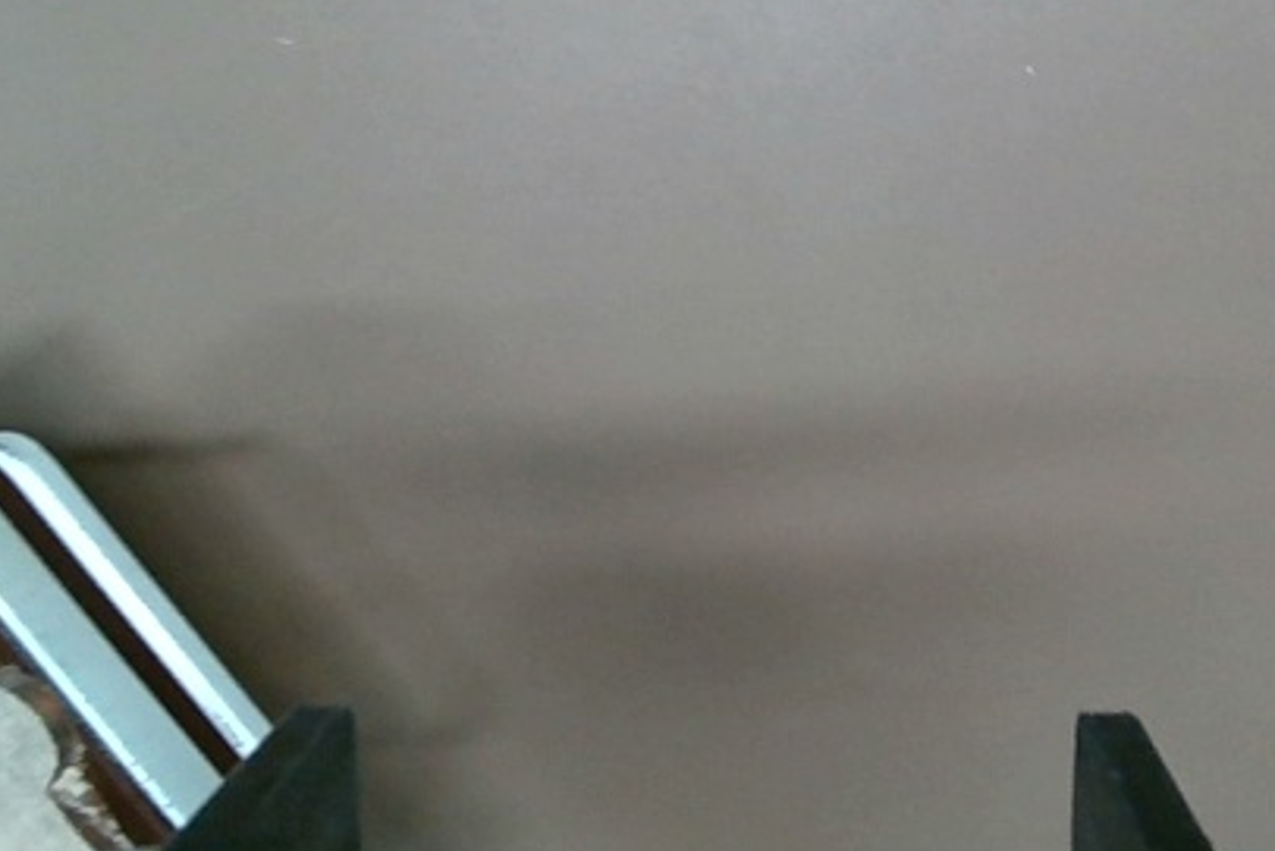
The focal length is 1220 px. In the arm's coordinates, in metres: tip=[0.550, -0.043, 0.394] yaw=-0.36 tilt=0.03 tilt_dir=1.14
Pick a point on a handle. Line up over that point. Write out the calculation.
Handle: at (67, 591)
Where the gripper would land: (764, 282)
Gap right in the picture ≈ -0.241 m
Gap up in the picture ≈ -0.086 m
Picture right, in the arm's axes = (cos(yaw), sin(yaw)) = (cos(-0.36), sin(-0.36)) = (0.936, -0.352)
Picture up, in the arm's axes = (-sin(yaw), cos(yaw)) = (0.352, 0.936)
Move = gap right × picture right + gap up × picture up = -0.241 × (0.936, -0.352) + (-0.086) × (0.352, 0.936) = (-0.256, 0.004) m
Goal = tip + move = (0.550, -0.043) + (-0.256, 0.004) = (0.294, -0.039) m
Distance to move = √((-0.256)² + 0.004²) = 0.256 m
Lined up before moving (within 0.02 m)? 0.256 ≥ 0.02, so no
